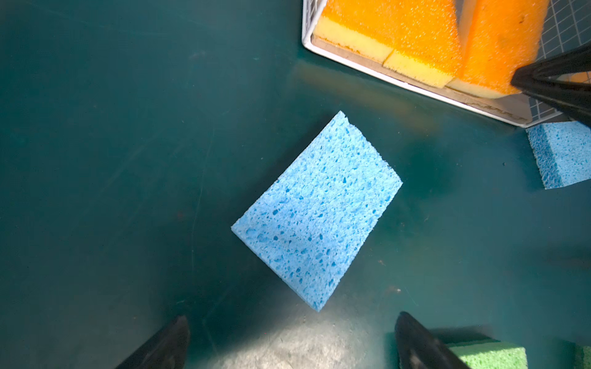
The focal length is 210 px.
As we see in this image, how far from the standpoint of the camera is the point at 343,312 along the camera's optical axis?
152 mm

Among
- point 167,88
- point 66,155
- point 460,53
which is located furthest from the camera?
point 460,53

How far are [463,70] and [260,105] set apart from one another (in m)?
0.188

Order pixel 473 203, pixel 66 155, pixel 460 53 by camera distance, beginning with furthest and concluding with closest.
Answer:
1. pixel 473 203
2. pixel 460 53
3. pixel 66 155

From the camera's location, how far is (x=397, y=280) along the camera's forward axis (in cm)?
17.1

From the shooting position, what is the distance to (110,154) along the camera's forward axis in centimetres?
12.3

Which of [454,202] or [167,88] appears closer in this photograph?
[167,88]

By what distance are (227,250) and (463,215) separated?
0.743 ft

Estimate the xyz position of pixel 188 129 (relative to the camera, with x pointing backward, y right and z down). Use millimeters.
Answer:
(-139, -69, -48)

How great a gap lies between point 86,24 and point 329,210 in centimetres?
19.1

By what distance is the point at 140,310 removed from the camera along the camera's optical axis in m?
0.116

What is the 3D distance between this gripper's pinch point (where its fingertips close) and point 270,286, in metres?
0.047

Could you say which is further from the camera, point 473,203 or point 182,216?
point 473,203

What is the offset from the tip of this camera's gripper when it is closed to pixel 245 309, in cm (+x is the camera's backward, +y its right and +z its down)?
(-3.8, -2.8, 1.1)

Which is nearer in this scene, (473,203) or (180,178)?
(180,178)

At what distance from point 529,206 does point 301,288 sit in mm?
302

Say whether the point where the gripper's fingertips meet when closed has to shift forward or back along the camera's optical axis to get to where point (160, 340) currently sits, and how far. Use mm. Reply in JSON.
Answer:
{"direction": "back", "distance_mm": 17}

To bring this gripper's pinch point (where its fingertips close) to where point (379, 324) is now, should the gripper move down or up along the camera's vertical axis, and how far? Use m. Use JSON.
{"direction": "down", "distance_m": 0.034}

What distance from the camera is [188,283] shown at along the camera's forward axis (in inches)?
4.92

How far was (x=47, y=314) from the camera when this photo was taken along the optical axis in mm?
104

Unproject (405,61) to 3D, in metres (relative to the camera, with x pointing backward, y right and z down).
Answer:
(-0.179, 0.099, -0.117)

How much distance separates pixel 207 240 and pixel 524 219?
33.9 centimetres

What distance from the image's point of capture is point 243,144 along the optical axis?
0.489 ft

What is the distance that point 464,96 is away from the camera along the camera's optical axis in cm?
21.5

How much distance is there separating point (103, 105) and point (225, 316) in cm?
14.2

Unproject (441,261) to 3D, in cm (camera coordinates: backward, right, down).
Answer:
(-18.9, 13.8, 4.7)

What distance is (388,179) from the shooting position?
0.544 feet
